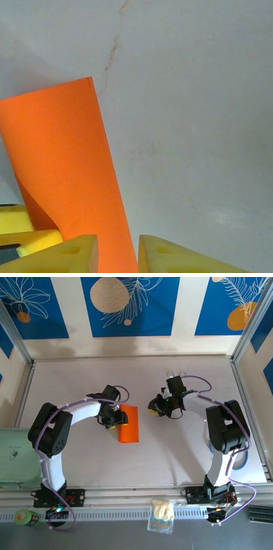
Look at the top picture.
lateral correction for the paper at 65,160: left
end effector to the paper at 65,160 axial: 3.6 inches
